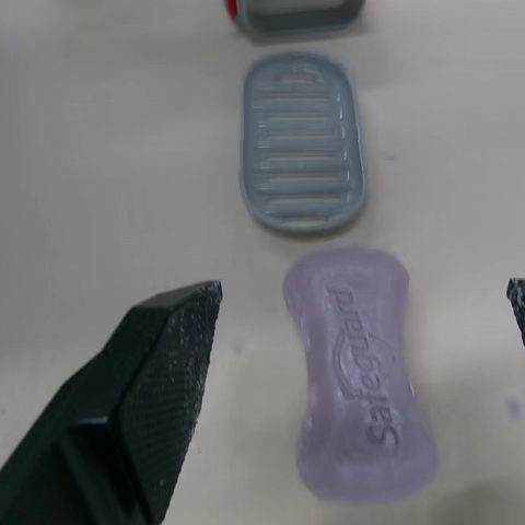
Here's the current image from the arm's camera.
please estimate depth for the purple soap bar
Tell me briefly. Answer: The purple soap bar sits about 117 mm away.
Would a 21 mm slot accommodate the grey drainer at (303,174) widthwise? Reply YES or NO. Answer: NO
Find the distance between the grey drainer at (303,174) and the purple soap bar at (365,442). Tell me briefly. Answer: The distance is about 109 mm.
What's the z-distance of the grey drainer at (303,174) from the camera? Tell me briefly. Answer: It's 180 mm away.
